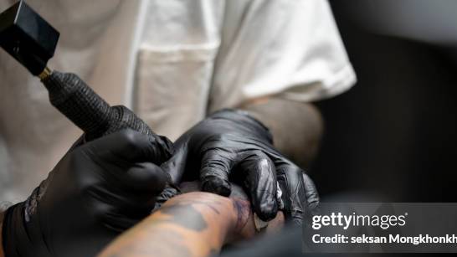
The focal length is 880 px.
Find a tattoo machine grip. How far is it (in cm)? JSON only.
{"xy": [89, 107], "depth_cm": 65.8}
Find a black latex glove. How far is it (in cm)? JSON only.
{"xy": [244, 163], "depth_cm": 74.8}
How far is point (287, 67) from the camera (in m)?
1.01
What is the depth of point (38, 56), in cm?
63.9
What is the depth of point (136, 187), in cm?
62.6
